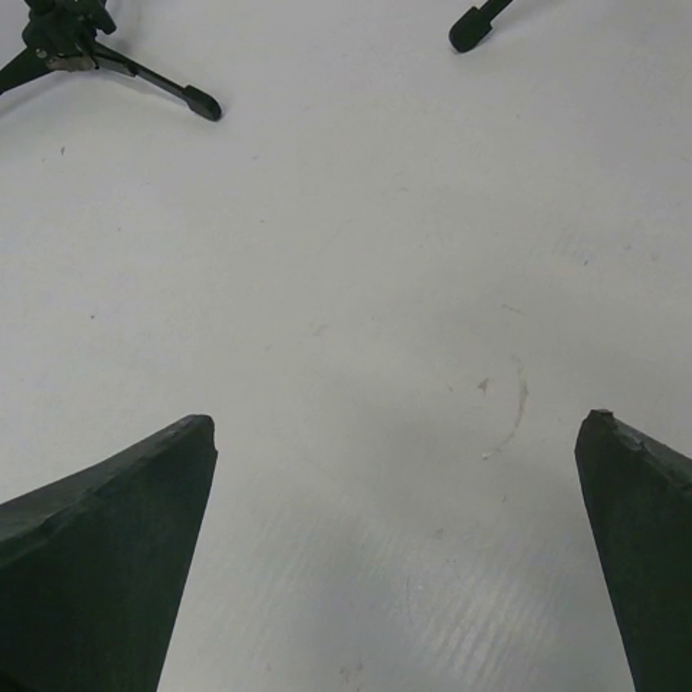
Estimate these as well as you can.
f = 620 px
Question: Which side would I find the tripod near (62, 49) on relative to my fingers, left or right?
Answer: Left.

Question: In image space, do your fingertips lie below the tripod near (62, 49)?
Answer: Yes.

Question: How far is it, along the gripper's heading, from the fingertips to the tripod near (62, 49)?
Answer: 302 mm.

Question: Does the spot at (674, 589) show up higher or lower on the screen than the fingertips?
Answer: Lower.

